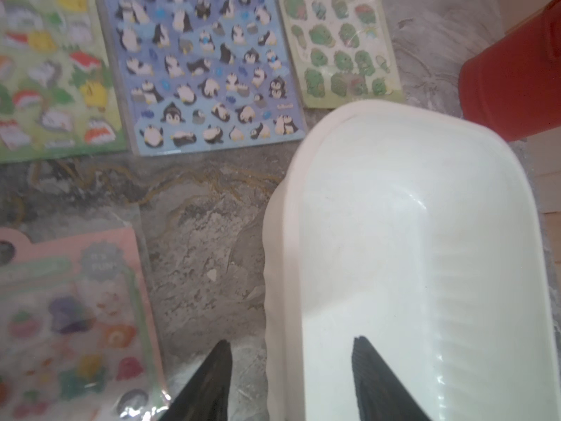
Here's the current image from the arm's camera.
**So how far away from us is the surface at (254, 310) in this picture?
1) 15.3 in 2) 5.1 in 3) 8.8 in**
2

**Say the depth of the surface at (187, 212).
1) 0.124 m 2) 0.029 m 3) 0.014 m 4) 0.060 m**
1

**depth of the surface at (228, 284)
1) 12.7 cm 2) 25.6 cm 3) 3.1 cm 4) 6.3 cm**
1

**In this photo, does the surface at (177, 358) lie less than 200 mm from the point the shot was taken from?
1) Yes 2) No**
1

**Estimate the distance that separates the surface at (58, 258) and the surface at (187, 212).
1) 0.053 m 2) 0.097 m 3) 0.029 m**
1

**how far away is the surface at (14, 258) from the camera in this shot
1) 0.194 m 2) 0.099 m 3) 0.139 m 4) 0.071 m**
2

